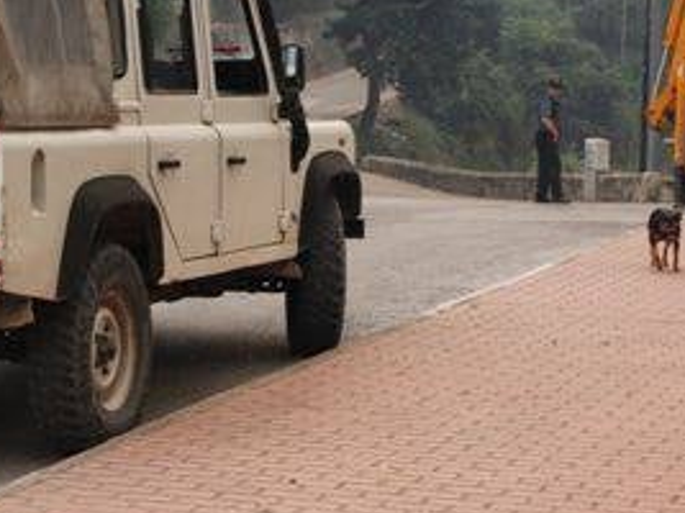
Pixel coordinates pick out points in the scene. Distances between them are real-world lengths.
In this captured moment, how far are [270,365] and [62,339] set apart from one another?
126 inches

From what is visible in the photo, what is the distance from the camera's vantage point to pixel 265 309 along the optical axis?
13.3 m

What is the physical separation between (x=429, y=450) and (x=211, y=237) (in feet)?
6.07

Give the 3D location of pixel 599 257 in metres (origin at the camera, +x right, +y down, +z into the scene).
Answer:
(2.11, 0.01, 16.00)

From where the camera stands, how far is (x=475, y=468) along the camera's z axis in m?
7.59

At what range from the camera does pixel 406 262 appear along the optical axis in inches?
647

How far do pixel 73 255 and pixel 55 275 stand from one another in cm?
14

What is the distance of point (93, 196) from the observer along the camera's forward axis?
307 inches

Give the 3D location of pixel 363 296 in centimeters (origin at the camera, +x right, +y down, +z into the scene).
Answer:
(15, 29, 1391)

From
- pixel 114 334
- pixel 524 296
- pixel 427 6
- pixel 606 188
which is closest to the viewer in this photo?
pixel 114 334

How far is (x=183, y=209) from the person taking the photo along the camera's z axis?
29.1ft

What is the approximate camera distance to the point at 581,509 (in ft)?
22.8

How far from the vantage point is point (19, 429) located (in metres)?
8.85

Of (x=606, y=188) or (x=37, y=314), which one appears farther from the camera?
(x=606, y=188)

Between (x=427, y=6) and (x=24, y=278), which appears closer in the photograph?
(x=24, y=278)

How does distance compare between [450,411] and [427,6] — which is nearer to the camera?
[450,411]

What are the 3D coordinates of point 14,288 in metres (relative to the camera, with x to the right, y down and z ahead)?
(-1.24, 0.12, 7.19)

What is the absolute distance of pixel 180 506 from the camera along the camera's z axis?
6.78 metres

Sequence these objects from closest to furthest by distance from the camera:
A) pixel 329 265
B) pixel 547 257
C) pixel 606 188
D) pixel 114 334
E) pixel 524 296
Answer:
pixel 114 334, pixel 329 265, pixel 524 296, pixel 547 257, pixel 606 188

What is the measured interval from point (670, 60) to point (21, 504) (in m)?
19.2

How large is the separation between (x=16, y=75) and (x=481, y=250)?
34.9 ft

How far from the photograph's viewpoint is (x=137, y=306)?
829 centimetres

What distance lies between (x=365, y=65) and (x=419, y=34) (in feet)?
5.84
